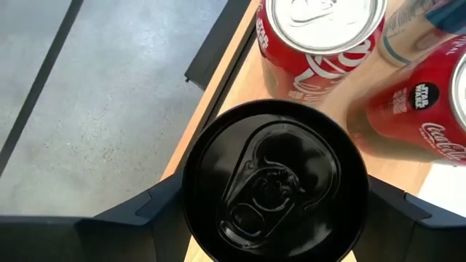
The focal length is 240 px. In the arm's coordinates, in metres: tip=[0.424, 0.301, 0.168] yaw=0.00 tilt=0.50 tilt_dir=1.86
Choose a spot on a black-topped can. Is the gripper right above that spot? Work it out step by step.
Black-topped can: pixel (276, 191)
Going straight down, the gripper lands at: (256, 174)
Gap right in the image ≈ 0.009 m
Gap up in the image ≈ -0.005 m
Image right, in the arm's axes = (cos(yaw), sin(yaw)) = (cos(0.00), sin(0.00)) = (1.000, 0.000)
Image up, in the arm's axes = (-sin(yaw), cos(yaw)) = (0.000, 1.000)
Move = gap right * image right + gap up * image up = 0.009 * (1.000, 0.000) + (-0.005) * (0.000, 1.000) = (0.009, -0.005) m
Target = tip + move = (0.424, 0.301) + (0.009, -0.005) = (0.433, 0.296) m
Length of the move = sqrt(0.009^2 + (-0.005)^2) = 0.010 m
Lined up (within 0.02 m)? 0.010 < 0.02, so yes
